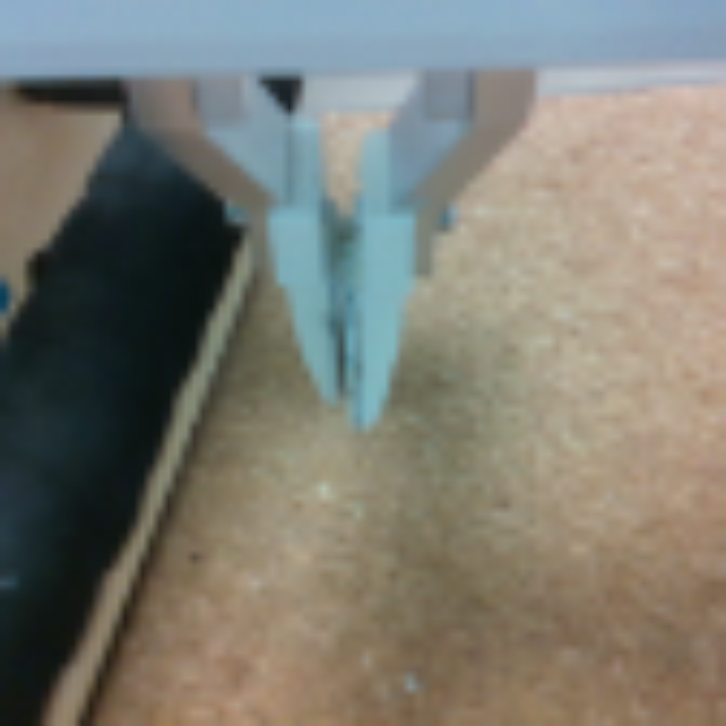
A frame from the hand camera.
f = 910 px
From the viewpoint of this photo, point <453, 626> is 262 mm away.
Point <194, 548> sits 296 mm from the camera.
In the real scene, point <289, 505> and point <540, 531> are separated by 82 mm, point to point.
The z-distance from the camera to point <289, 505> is 300 mm.
